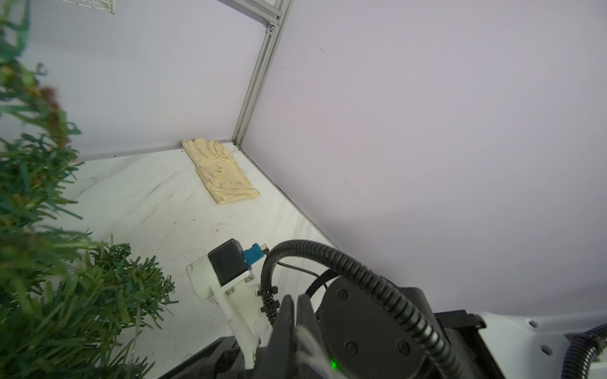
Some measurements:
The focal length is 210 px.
* **the spot at pixel column 215, row 19 depth from viewpoint (centimeters):** 49
* **range the spot at pixel column 528, row 121 to the spot at pixel column 198, row 177 (centimeters):** 72
* **viewer distance to the spot at pixel column 291, row 217 (centimeters):** 64
